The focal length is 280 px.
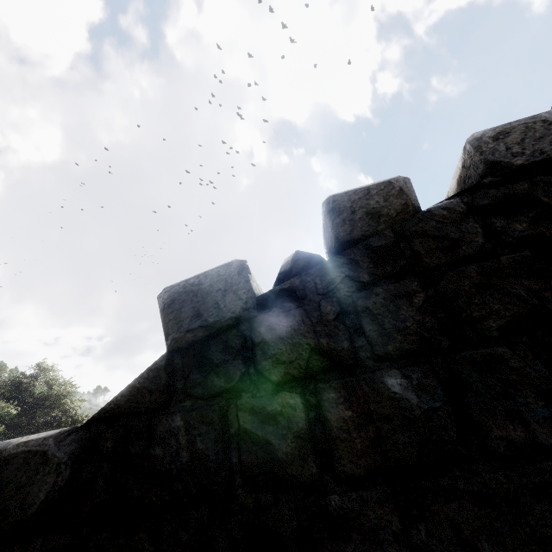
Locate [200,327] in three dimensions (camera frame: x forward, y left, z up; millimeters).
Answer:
(1793, 490, -333)

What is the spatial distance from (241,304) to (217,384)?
0.50 m

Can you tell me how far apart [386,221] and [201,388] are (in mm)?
1607

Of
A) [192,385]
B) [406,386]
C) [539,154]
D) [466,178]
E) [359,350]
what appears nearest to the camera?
[406,386]

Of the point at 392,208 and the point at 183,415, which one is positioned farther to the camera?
the point at 392,208

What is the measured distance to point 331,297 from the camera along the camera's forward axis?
1719mm

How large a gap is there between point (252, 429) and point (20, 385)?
31.2 meters

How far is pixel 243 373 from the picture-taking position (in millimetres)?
1617

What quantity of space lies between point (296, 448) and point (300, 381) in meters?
0.31

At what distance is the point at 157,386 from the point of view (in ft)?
5.56

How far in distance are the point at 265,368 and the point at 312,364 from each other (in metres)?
0.28

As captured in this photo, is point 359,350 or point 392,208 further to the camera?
point 392,208

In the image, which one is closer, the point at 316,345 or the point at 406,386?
the point at 406,386

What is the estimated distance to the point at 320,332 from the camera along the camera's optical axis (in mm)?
1629

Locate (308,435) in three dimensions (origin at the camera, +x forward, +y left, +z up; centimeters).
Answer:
(139, -16, -80)

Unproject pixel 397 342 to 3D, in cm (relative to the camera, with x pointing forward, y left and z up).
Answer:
(150, -66, -36)

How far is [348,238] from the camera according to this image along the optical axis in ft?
6.25

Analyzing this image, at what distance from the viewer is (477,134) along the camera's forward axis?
2.01 metres

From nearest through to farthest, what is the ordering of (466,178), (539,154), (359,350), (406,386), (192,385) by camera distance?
(406,386) < (359,350) < (192,385) < (539,154) < (466,178)

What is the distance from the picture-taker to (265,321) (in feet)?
5.73

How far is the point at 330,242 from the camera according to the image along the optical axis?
6.83 ft

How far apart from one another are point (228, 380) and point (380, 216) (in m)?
1.46

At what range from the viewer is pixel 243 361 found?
1.65 meters
